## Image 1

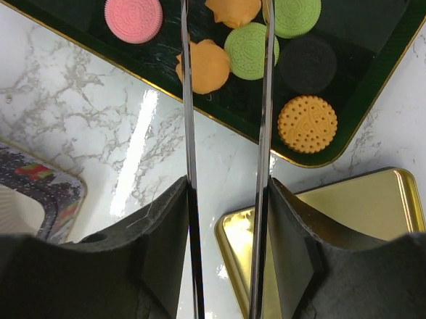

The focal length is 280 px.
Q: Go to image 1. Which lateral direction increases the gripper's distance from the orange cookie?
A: Left
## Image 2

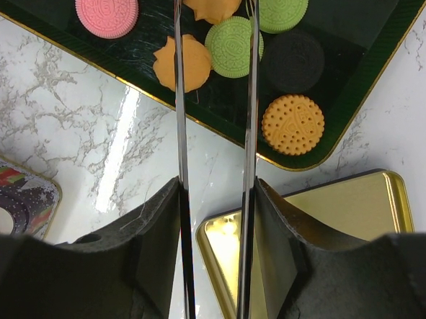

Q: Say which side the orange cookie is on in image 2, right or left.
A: Right
